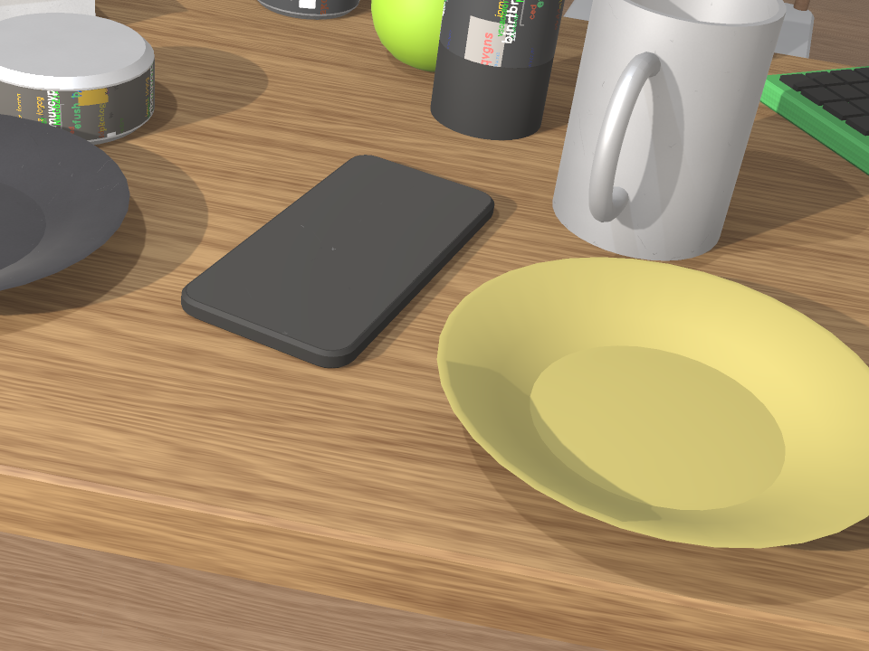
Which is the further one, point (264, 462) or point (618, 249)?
point (618, 249)

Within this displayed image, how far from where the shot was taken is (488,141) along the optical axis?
0.64m

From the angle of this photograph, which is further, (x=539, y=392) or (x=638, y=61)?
(x=638, y=61)

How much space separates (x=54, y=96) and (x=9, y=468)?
0.22 metres

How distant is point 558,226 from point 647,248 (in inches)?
1.73

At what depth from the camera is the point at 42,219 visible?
1.686 ft

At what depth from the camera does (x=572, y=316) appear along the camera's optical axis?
49.1cm

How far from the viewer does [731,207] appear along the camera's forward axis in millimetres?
609

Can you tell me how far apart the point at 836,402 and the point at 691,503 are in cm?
8.0

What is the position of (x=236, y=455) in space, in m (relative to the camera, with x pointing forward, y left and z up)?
(0.415, 0.066, -0.043)

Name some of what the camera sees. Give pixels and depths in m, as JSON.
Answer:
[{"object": "phone", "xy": [339, 260], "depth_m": 0.508}, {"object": "mug", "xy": [666, 124], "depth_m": 0.519}]

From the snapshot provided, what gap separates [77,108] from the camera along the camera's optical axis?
1.846ft

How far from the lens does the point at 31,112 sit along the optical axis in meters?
0.56

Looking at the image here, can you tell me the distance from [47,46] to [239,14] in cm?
17.8

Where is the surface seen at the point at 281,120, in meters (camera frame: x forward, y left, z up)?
(0.627, 0.077, 0.104)

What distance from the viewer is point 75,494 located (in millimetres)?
397

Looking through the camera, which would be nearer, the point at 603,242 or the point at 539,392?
the point at 539,392

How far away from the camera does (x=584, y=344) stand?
1.593 feet
